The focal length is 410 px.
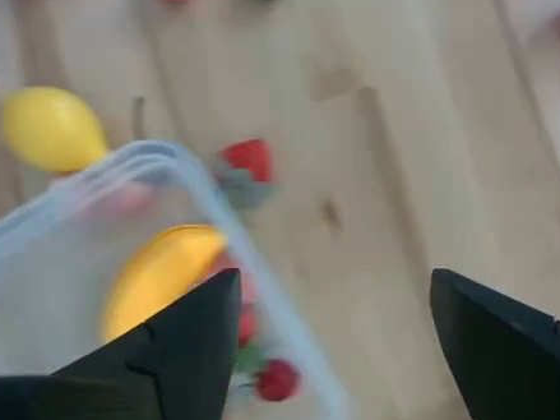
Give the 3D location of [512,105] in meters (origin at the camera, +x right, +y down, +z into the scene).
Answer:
(0.143, -0.065, 0.246)

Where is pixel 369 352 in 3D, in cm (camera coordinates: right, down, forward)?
(5.4, 8.6, 24.7)

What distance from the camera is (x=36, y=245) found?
0.833 feet

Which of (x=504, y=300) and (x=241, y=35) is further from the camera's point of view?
(x=241, y=35)

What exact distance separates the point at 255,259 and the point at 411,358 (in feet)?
0.366

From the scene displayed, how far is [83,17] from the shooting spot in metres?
0.253

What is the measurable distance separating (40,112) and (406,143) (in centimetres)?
20.0

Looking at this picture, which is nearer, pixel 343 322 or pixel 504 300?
pixel 504 300

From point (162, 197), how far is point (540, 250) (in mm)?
232

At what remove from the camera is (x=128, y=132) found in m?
0.252

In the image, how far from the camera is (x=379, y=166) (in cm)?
24.8

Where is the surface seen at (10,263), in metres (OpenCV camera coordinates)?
(-0.159, 0.032, 0.255)

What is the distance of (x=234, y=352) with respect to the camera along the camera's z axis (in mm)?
97

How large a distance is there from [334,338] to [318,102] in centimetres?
14.2

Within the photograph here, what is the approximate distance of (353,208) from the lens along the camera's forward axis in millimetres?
248

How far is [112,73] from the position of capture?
0.829 feet

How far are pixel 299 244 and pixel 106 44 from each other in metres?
0.164

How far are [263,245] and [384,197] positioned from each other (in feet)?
0.257

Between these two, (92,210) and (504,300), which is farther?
(92,210)

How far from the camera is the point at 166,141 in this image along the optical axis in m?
0.252

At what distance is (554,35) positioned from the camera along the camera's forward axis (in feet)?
0.807
